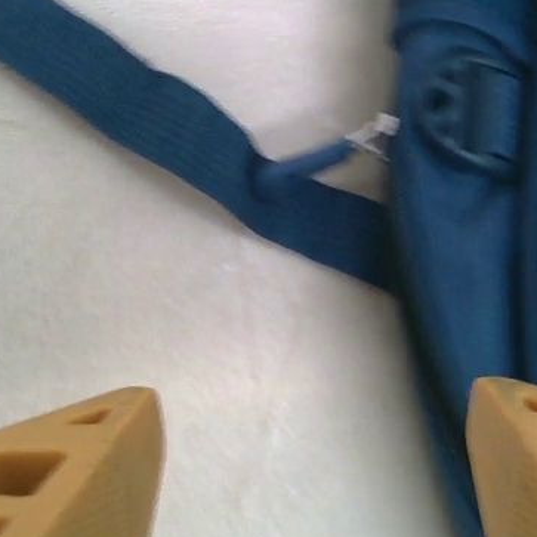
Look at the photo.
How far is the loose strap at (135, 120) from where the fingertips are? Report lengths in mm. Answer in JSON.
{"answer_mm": 97}
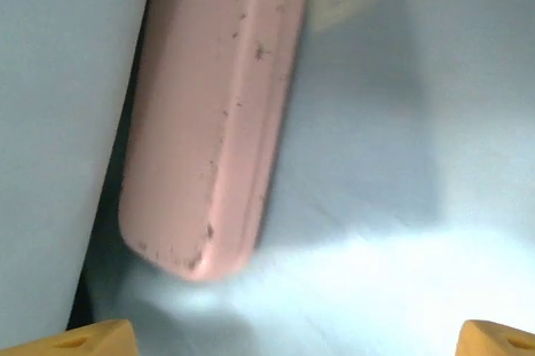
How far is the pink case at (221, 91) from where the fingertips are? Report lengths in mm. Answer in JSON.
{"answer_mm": 92}
